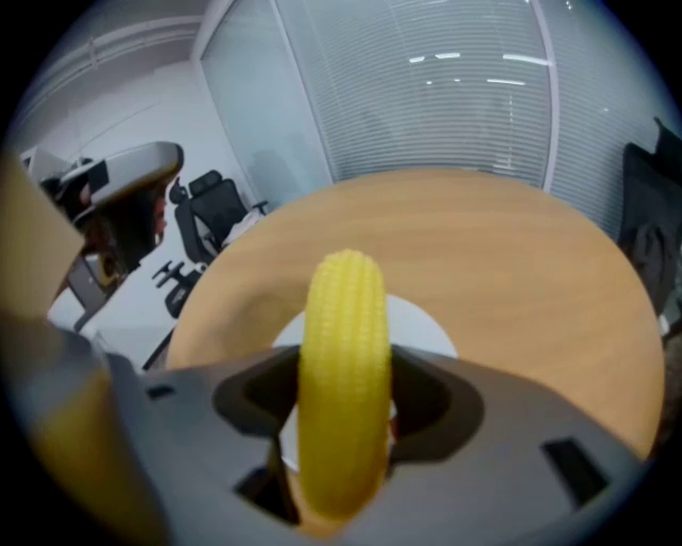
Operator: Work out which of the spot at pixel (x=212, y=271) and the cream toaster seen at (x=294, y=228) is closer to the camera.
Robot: I can't spot any cream toaster.
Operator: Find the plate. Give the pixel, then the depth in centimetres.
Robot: (x=421, y=326), 11.5 cm
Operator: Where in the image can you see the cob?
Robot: (x=344, y=363)
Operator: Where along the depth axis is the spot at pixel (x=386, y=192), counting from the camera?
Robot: 43.4 cm
